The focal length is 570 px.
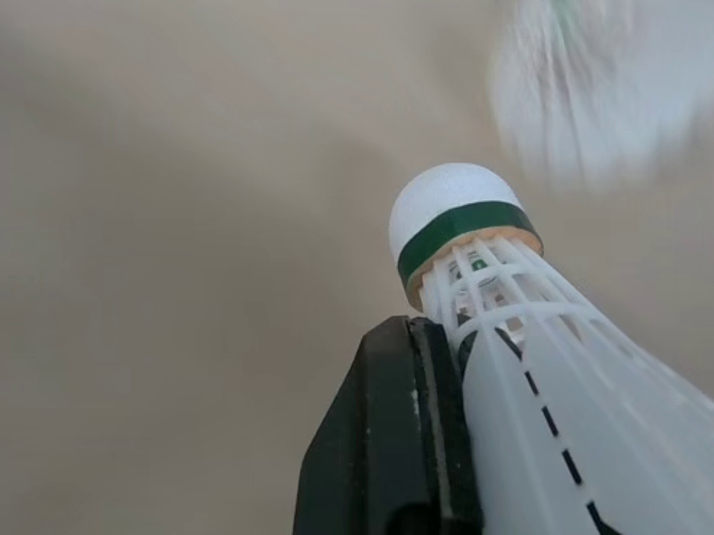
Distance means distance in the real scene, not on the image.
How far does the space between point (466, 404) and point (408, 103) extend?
11.8 centimetres

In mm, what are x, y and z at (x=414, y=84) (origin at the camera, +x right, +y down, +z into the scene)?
(18, -56, 171)

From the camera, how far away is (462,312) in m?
0.09

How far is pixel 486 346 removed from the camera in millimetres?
74

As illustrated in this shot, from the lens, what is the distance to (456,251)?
0.307ft

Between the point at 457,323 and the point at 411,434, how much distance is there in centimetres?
2.5

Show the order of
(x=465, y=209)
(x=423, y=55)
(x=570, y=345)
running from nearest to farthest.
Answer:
(x=570, y=345) < (x=465, y=209) < (x=423, y=55)

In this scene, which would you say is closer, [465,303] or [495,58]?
[465,303]

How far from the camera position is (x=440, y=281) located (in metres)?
0.09

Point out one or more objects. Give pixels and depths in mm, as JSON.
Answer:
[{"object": "white shuttlecock", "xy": [495, 307], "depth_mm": 82}]

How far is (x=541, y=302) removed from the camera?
80mm

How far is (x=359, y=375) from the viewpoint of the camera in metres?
0.07

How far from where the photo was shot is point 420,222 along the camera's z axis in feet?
0.32

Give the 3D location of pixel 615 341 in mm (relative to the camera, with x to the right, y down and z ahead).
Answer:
(35, 10, 73)

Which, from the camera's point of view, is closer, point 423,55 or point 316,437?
point 316,437

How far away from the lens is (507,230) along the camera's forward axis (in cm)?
9.4

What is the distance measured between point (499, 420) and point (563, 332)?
0.02 meters
